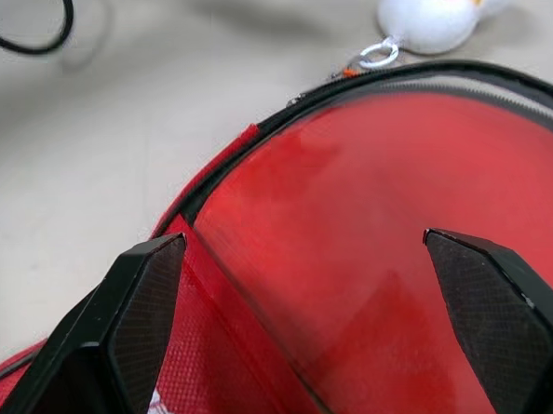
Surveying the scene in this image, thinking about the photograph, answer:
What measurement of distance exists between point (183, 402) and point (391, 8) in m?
0.210

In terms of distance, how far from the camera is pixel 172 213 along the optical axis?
161 mm

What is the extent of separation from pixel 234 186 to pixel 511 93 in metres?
0.145

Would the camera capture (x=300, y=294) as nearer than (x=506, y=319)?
No

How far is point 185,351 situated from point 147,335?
0.148 feet

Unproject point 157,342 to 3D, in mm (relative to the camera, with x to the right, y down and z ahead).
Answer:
(-26, 30, 80)

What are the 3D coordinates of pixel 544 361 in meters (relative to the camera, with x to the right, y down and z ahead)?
(0.045, 0.026, 0.061)

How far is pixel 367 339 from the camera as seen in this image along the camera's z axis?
11.6 cm

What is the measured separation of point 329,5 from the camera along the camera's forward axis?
0.236 metres

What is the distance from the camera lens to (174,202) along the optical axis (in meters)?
0.162

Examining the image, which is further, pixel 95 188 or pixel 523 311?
pixel 95 188

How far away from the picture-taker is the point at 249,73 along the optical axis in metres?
0.207

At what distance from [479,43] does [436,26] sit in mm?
38

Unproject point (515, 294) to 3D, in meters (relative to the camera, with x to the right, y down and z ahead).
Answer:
(0.044, 0.016, 0.068)

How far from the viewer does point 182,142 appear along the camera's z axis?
0.186 metres

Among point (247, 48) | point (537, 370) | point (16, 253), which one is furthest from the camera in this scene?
point (247, 48)

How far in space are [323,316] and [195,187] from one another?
0.082 meters

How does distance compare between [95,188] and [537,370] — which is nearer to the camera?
[537,370]

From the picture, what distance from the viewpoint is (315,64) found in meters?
0.209

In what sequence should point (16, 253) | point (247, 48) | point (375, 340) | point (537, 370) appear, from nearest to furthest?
point (537, 370) → point (375, 340) → point (16, 253) → point (247, 48)

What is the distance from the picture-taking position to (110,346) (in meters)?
0.059

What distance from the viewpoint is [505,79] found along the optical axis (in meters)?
0.188

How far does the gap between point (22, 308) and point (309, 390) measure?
0.400 ft
